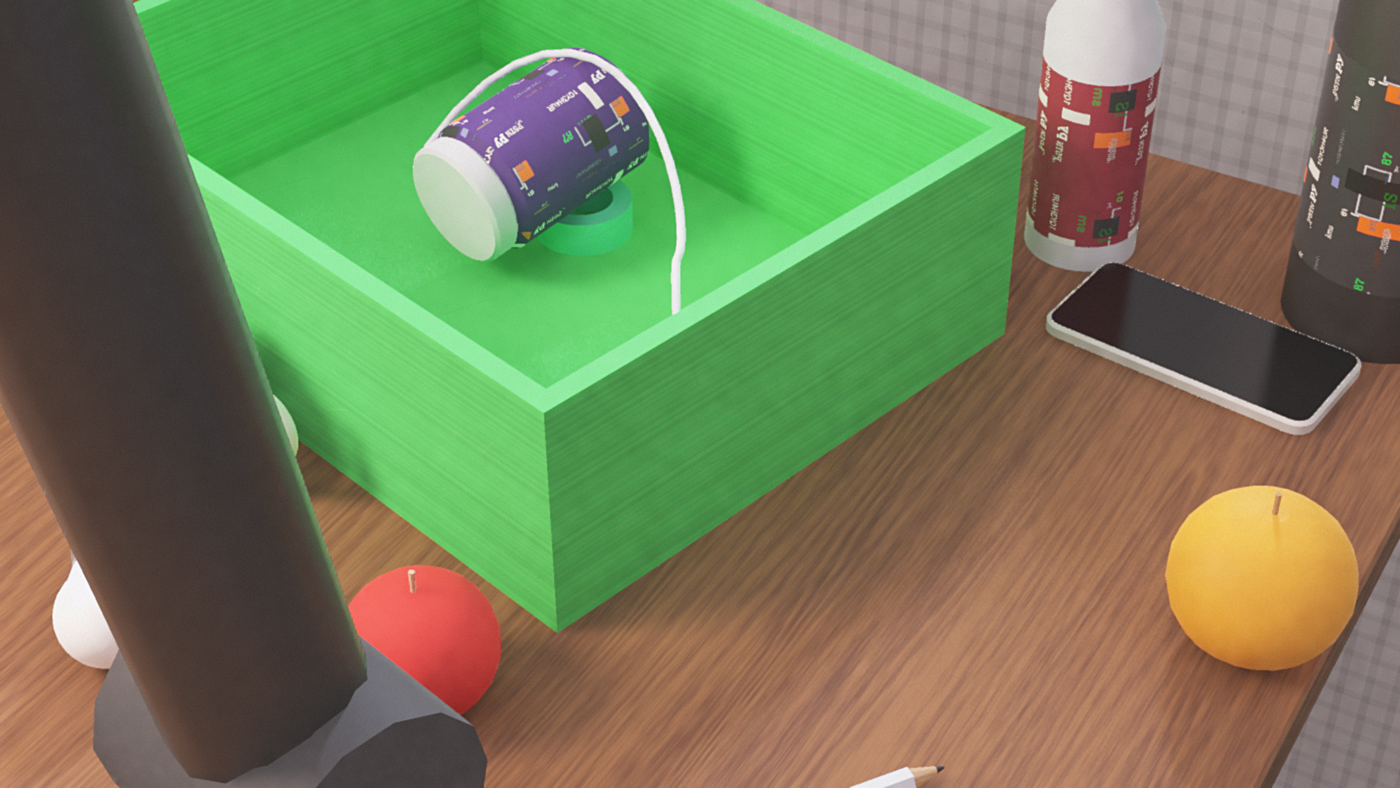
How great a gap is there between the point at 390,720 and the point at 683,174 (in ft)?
1.920

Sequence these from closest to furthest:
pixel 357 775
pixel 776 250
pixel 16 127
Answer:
pixel 16 127 → pixel 357 775 → pixel 776 250

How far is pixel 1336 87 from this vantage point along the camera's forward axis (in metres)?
1.015

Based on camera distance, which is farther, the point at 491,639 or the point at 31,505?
the point at 31,505

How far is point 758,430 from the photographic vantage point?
97.1 centimetres

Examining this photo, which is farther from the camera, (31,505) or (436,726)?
(31,505)

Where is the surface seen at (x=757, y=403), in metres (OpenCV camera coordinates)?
(0.025, 0.004, 0.961)

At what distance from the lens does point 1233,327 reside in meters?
1.084

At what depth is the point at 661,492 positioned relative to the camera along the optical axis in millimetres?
938

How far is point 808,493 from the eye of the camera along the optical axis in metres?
0.999

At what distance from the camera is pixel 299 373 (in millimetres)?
998

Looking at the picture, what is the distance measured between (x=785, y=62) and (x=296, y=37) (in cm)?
27.9

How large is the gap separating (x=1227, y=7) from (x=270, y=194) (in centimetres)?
67.7

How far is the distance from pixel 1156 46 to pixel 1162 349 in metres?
0.148

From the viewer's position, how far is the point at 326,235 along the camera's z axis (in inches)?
45.70

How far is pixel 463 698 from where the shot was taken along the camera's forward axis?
86.4 centimetres

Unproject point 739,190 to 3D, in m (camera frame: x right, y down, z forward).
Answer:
(0.021, -0.110, 1.180)
